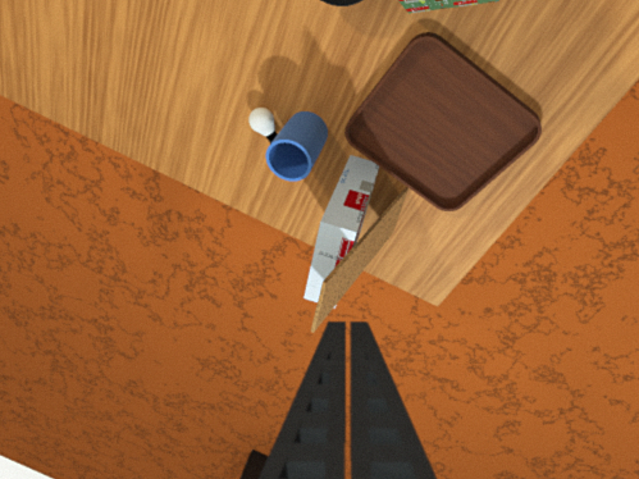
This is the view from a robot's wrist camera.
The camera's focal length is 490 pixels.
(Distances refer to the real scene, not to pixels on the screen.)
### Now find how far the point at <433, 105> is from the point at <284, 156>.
206 mm

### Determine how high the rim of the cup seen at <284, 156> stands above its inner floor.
81 mm

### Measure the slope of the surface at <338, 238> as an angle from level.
0 degrees

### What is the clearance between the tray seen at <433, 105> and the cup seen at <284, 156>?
28 mm

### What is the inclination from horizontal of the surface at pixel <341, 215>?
90 degrees

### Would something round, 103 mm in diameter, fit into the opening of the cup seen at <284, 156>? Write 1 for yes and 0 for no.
0

